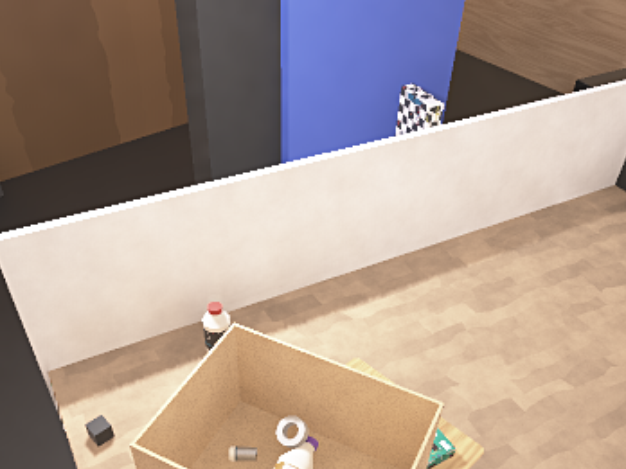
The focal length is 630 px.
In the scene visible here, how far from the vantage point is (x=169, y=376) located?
1.321 metres

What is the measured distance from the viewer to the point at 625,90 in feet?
5.769

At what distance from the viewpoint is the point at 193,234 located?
4.322 feet

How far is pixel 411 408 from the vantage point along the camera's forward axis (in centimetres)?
104.6

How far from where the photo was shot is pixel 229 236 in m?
1.366

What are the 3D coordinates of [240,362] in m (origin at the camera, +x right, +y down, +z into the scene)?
(-0.140, 0.246, 1.196)

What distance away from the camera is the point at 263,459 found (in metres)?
1.158

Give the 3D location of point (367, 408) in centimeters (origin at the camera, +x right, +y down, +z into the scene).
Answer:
(9.7, 31.1, 109.7)

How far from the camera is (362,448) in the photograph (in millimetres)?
1168

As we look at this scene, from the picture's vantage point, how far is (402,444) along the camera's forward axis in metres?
1.109

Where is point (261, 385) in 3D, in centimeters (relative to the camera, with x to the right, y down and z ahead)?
(-9.9, 29.5, 120.5)

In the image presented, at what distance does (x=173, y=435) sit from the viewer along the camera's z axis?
40.92 inches
